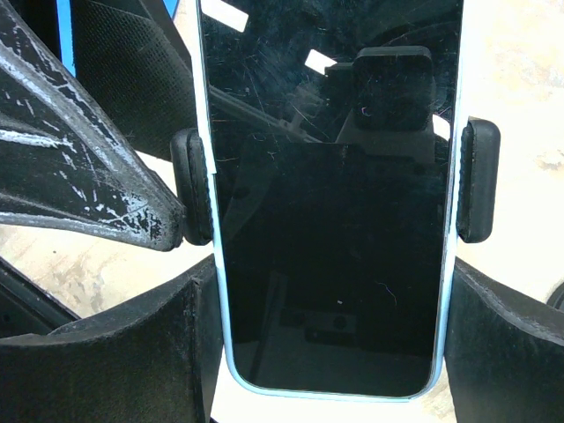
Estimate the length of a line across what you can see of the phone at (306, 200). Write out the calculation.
Physical size ≈ 7.3 cm
Endpoints: (210, 200), (456, 200)
Size in pixels = 456 − 210 = 246 px
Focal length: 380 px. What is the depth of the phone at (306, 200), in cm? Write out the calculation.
Depth = focal length × physical size / size in pixels = 380 × 7.3 / 246 = 11.3 cm
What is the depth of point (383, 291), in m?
0.121
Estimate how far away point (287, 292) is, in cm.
12.4
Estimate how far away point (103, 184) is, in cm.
9.2
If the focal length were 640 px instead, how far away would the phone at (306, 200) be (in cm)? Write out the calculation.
Depth = focal length × physical size / size in pixels = 640 × 7.3 / 246 = 19.0 cm
